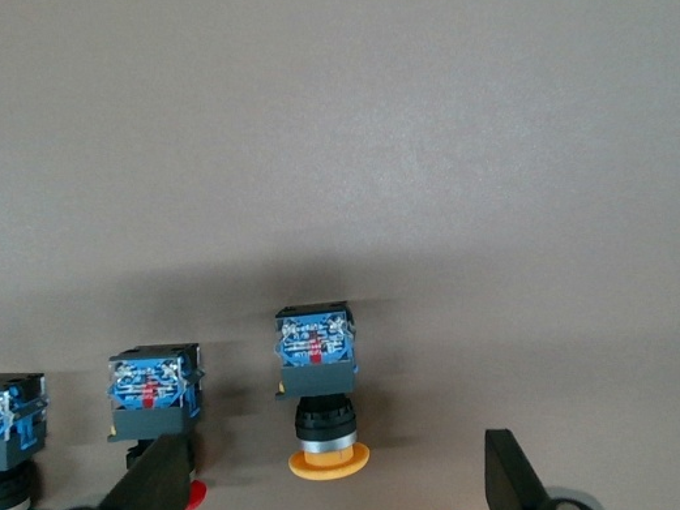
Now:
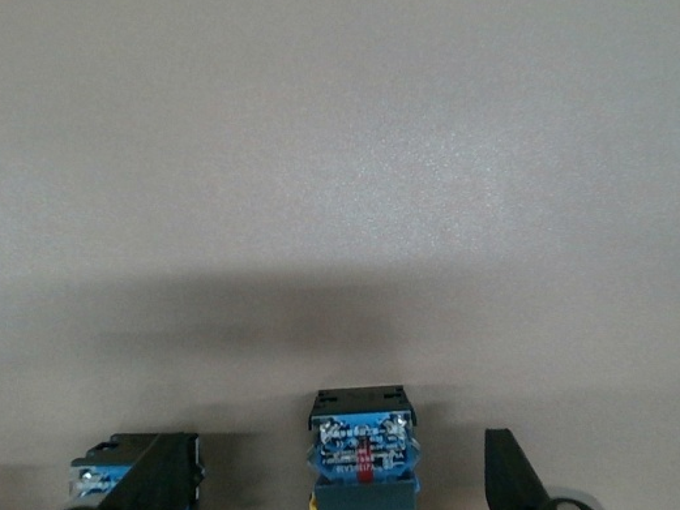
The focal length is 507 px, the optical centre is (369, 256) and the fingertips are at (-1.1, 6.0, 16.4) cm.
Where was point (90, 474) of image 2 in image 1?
[123, 366]
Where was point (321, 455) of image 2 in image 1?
[284, 346]
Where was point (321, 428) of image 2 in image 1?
[283, 326]
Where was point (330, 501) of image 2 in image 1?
[292, 378]
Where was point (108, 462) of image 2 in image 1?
[135, 358]
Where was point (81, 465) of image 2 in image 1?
[116, 360]
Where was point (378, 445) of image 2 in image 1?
[323, 336]
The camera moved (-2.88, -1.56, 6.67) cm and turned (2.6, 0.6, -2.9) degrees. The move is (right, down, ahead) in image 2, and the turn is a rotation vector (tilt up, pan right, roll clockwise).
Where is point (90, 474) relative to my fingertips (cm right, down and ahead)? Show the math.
Same point in image 1: (123, 366)
Lens distortion: small
Corrected for the turn = (123, 366) rotated by (-2.6, -0.6, 2.9) degrees = (108, 378)
Disparity in y = 378 - 474 = -96 px
Pixels from centre = 378 - 256 = 122 px
Depth = (focal length * move down - pixels from centre * move ahead) / disparity = (507 * (-1.56) - 122 * 6.67) / (-96) = (-790.92 - 813.74) / (-96) = -1604.66 / (-96) = 16.7 cm
Right of the camera ~ -9.3 cm
Down from the camera ~ 7.3 cm
From the fingertips = (right, down, depth) - fingertips = (-9.3, 7.3, 16.7) - (-1.1, 6.0, 16.4) = (-8.2, 1.3, 0.3) cm
Would the fingertips close on that exact spot? no
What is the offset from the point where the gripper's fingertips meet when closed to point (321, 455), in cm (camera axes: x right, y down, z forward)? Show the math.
Same point in image 1: (284, 346)
Lens distortion: small
Corrected for the turn = (284, 346) rotated by (-2.6, -0.6, 2.9) degrees = (273, 366)
Disparity in y = 366 - 455 = -89 px
Pixels from centre = 366 - 256 = 110 px
Depth = (focal length * move down - pixels from centre * move ahead) / disparity = (507 * (-1.56) - 110 * 6.67) / (-89) = (-790.92 - 733.7) / (-89) = -1524.62 / (-89) = 17.1 cm
Right of the camera = (x - centre x) * depth / focal length = (321 - 369) * 17.1 / 507 = -1.6 cm
Down from the camera = (y - centre y) * depth / focal length = (455 - 256) * 17.1 / 507 = 6.7 cm
From the fingertips = (right, down, depth) - fingertips = (-1.6, 6.7, 17.1) - (-1.1, 6.0, 16.4) = (-0.5, 0.7, 0.7) cm
Would the fingertips close on that exact spot? maybe
